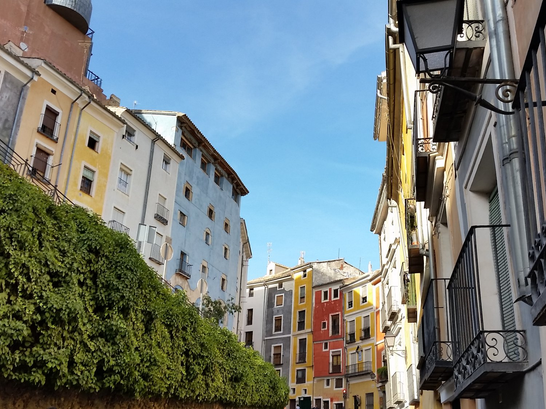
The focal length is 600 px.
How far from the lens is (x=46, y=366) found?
10.8 meters

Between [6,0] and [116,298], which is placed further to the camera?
[6,0]

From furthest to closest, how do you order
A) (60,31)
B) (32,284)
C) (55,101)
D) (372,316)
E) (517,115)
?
(372,316)
(60,31)
(55,101)
(32,284)
(517,115)

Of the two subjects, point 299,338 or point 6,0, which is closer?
point 6,0

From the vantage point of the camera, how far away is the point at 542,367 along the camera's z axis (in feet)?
14.6

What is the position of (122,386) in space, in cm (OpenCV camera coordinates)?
(-328, 397, 1312)

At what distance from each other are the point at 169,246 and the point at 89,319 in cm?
2066

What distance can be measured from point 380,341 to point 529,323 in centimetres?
4331

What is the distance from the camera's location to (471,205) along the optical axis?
7.09m

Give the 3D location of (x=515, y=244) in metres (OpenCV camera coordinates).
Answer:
(1.98, 0.33, 4.80)

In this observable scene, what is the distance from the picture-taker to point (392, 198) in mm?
24883

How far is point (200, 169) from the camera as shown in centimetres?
3970

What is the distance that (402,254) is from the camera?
2282 centimetres

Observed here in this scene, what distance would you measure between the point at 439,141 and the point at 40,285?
24.8 feet

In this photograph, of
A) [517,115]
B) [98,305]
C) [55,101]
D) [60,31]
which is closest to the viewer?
[517,115]

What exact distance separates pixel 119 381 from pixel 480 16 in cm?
1033

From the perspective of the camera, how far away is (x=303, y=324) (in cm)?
5790

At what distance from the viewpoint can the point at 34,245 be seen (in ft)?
36.3

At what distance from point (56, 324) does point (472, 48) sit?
8856 millimetres

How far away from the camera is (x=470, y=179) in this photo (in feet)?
22.7

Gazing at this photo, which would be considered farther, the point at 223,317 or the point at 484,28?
the point at 223,317

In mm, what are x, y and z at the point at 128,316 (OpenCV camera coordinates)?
(-3301, 2560, 13783)

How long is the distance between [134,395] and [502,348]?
32.9ft
